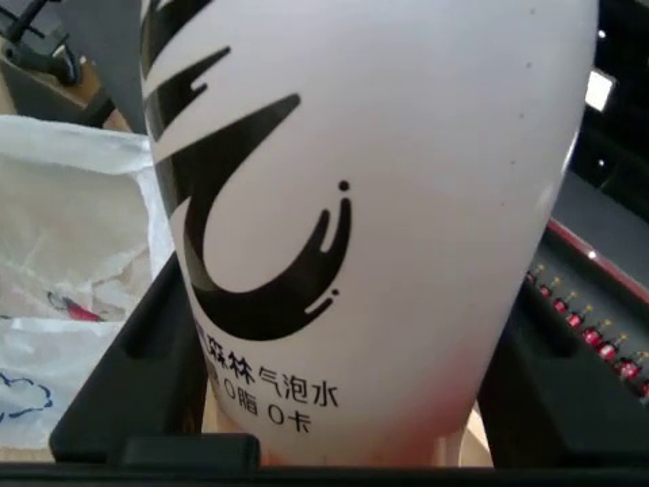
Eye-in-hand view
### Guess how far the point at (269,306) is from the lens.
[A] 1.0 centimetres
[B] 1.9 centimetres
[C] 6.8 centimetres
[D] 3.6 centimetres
[C] 6.8 centimetres

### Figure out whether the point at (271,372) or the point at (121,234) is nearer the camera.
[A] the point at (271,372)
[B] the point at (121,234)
[A] the point at (271,372)

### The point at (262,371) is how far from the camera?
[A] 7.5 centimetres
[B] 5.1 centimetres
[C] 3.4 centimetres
[A] 7.5 centimetres

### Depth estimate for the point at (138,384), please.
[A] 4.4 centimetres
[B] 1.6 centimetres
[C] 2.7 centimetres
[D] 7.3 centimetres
[D] 7.3 centimetres

